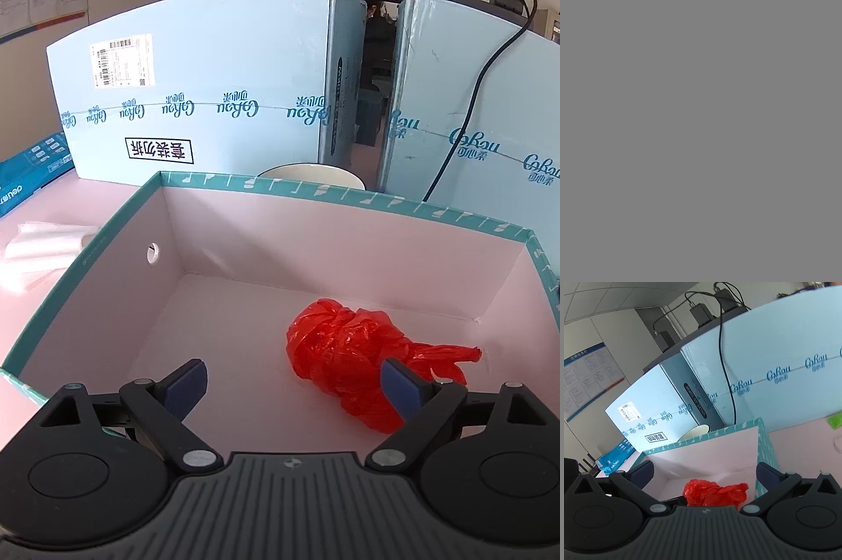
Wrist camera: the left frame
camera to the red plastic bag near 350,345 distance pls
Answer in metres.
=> 0.182m
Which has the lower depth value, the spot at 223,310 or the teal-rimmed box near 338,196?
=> The teal-rimmed box near 338,196
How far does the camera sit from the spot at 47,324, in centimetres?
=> 14.8cm
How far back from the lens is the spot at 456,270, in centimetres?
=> 23.6cm
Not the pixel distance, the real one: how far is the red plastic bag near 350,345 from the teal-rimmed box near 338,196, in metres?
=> 0.105m
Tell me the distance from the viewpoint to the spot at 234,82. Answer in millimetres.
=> 294mm
